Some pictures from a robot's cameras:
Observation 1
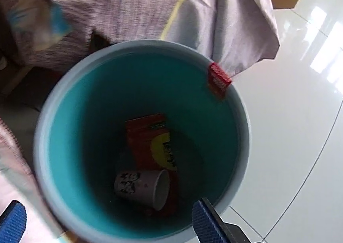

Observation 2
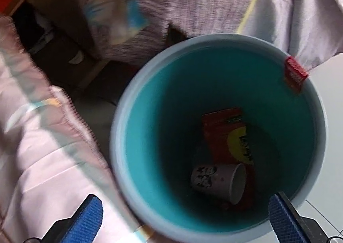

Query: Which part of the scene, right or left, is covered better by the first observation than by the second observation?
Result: right
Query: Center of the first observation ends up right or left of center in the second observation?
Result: right
